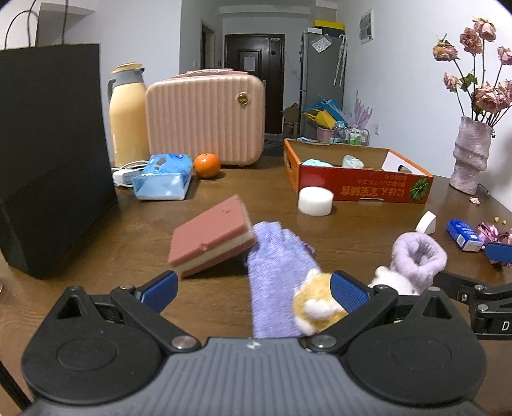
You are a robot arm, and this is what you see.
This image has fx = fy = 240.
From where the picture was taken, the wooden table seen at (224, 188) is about 507 mm away.
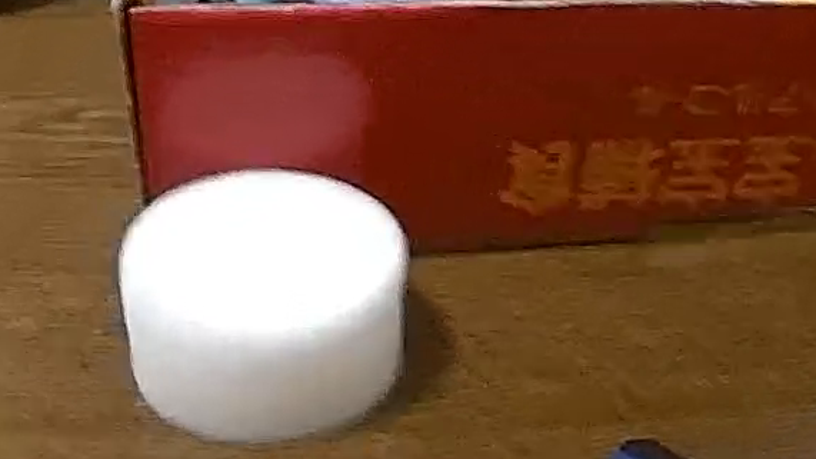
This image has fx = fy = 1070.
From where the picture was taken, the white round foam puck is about 210 mm away.
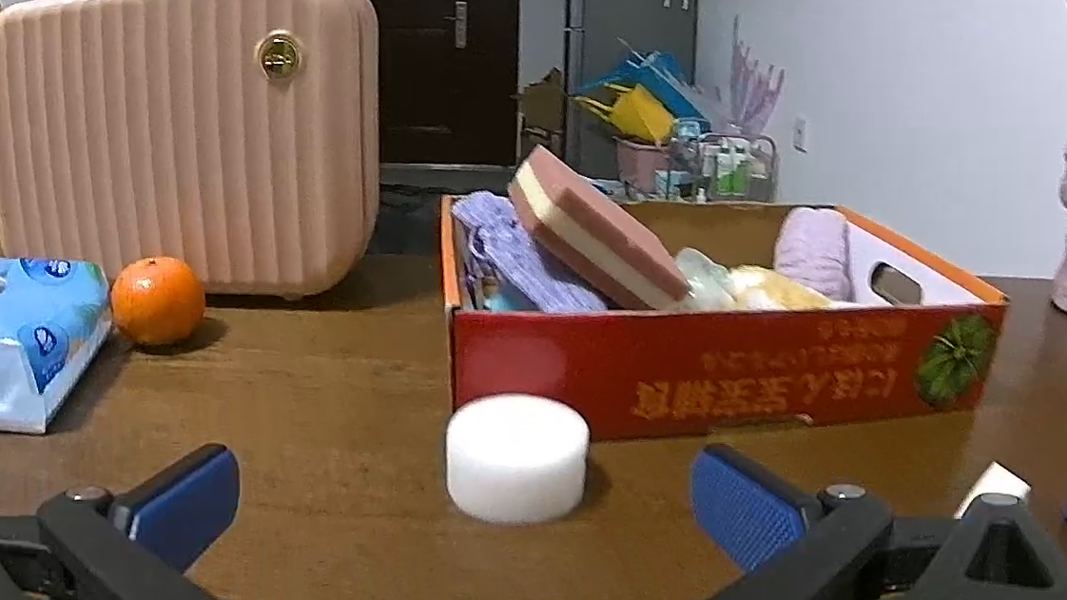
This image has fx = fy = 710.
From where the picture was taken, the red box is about 331 mm away.
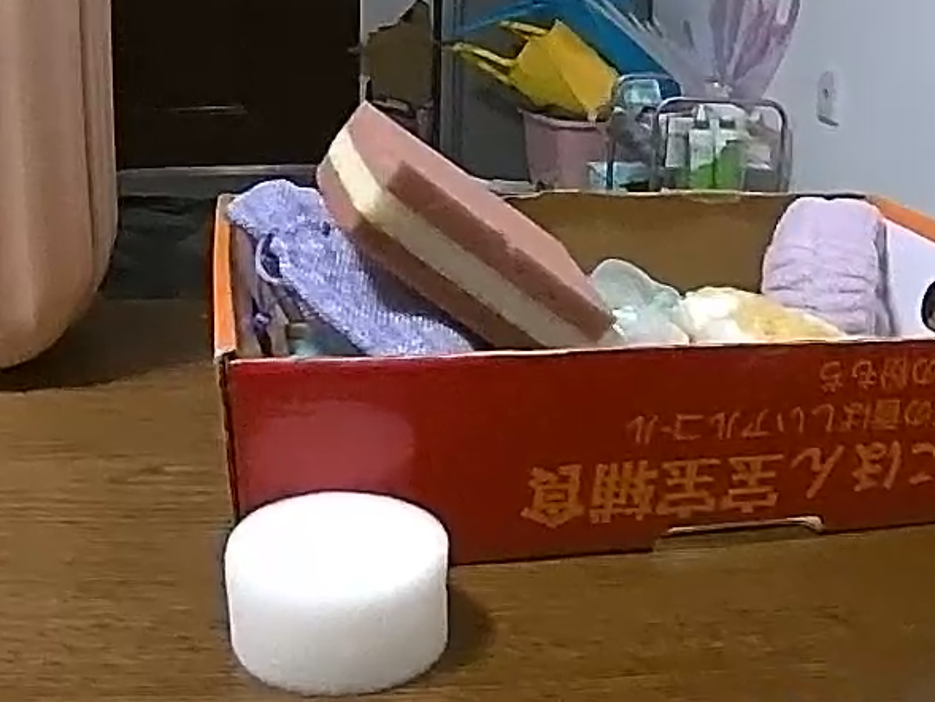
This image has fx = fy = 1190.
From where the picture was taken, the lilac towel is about 518 mm away.
